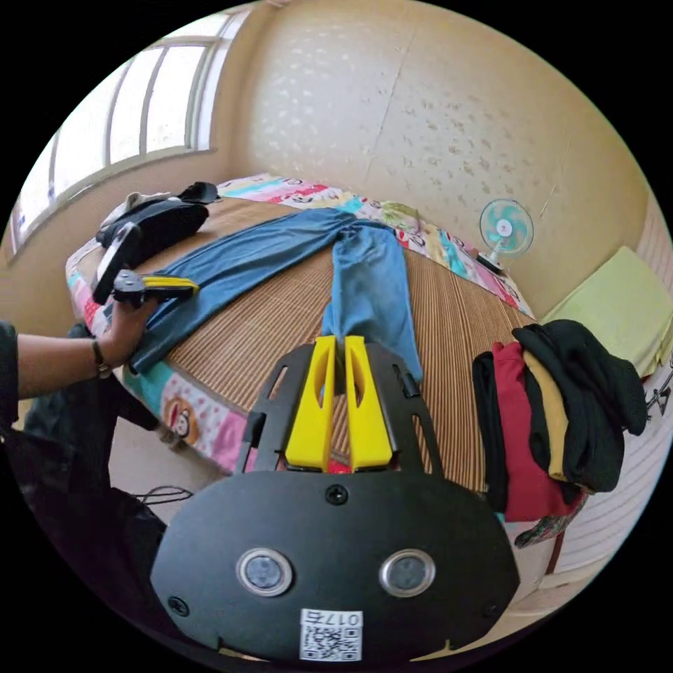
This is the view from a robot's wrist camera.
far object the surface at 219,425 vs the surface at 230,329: The surface at 230,329.
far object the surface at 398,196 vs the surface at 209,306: The surface at 398,196.
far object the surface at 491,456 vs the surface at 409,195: The surface at 409,195.
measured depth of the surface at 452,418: 31 cm.
